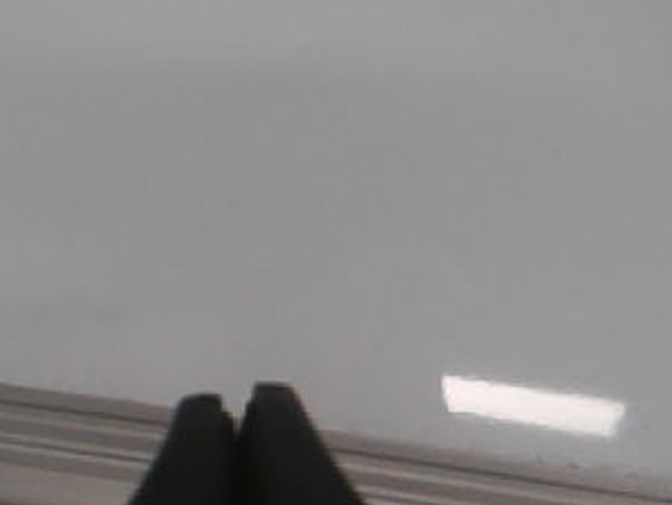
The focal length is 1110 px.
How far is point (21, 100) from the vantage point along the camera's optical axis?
20.8cm

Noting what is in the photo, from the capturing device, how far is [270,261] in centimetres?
20.2

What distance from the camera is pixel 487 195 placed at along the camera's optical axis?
0.206 meters

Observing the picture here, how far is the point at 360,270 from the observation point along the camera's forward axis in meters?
0.201

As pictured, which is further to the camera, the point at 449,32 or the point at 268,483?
the point at 449,32

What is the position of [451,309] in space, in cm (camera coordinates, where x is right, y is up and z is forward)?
(2.0, -1.0, 20.0)

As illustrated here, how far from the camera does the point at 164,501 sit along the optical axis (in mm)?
90

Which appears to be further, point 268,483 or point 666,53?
point 666,53

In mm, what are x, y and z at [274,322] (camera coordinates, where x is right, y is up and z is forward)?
(-11, -12, 200)

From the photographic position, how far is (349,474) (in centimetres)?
18.8

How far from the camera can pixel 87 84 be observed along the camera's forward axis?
0.686 ft

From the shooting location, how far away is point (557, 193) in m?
0.206

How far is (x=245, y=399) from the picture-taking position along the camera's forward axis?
0.647 feet

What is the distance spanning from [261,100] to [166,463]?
12.2cm

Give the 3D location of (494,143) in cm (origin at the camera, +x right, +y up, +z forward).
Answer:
(2.9, 2.0, 20.9)

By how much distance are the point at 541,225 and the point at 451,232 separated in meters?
0.016

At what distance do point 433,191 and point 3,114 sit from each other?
0.083 meters

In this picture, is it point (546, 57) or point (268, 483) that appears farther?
point (546, 57)

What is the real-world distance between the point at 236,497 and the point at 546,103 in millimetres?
135
